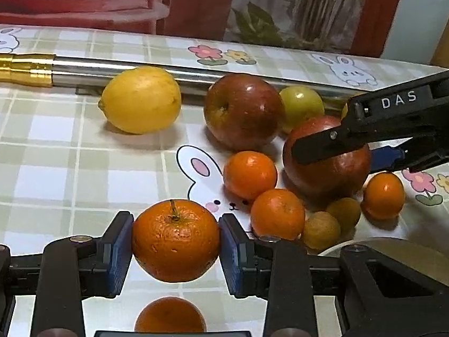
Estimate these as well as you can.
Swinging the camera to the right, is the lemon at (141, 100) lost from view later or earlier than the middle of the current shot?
Earlier.
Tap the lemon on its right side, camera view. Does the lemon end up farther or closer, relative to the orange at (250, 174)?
Farther.
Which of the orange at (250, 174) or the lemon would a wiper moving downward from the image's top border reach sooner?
The lemon.
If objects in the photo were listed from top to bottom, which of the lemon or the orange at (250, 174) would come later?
The orange.
